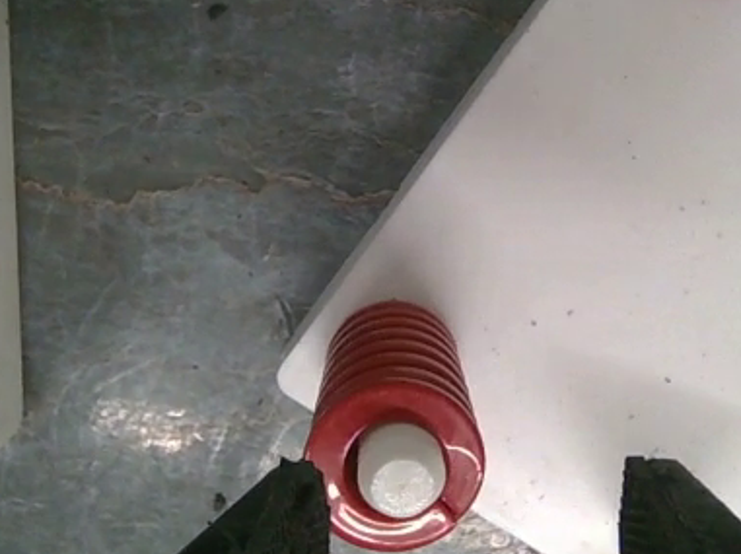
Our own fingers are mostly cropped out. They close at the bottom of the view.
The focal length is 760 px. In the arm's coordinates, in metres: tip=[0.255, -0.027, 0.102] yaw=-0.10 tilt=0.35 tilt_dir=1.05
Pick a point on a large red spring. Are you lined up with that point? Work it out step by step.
Large red spring: at (393, 376)
Going straight down, the gripper lands at: (460, 449)
Gap right in the picture ≈ -0.010 m
Gap up in the picture ≈ 0.011 m
Picture right, in the arm's axes = (cos(yaw), sin(yaw)) = (cos(-0.10), sin(-0.10)) = (0.995, -0.100)
Picture up, in the arm's axes = (-sin(yaw), cos(yaw)) = (0.100, 0.995)
Move = gap right * picture right + gap up * picture up = -0.010 * (0.995, -0.100) + 0.011 * (0.100, 0.995) = (-0.009, 0.012) m
Goal = tip + move = (0.255, -0.027) + (-0.009, 0.012) = (0.246, -0.015) m
Length of the move = sqrt((-0.009)^2 + 0.012^2) = 0.015 m
Lined up (within 0.02 m)? 0.015 < 0.02, so yes
